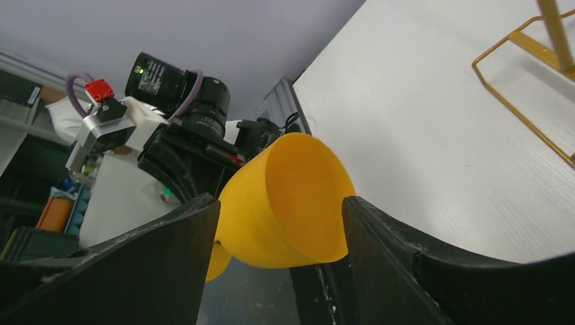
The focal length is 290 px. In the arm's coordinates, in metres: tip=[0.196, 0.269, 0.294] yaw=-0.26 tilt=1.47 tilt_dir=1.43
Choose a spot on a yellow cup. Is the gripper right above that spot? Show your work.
Yellow cup: at (264, 202)
Spot straight below the gripper: (490, 269)
Offset right in the picture ≈ -0.010 m
Offset up in the picture ≈ -0.001 m
Picture right, in the arm's axes = (cos(yaw), sin(yaw)) = (cos(-0.26), sin(-0.26)) = (0.966, -0.257)
Picture up, in the arm's axes = (-sin(yaw), cos(yaw)) = (0.257, 0.966)
Move = offset right × picture right + offset up × picture up = -0.010 × (0.966, -0.257) + (-0.001) × (0.257, 0.966) = (-0.010, 0.002) m
New position = tip + move = (0.196, 0.269) + (-0.010, 0.002) = (0.186, 0.271) m
Length of the move = √((-0.010)² + 0.002²) = 0.010 m
Lined up (within 0.02 m)? 0.010 < 0.02, so yes
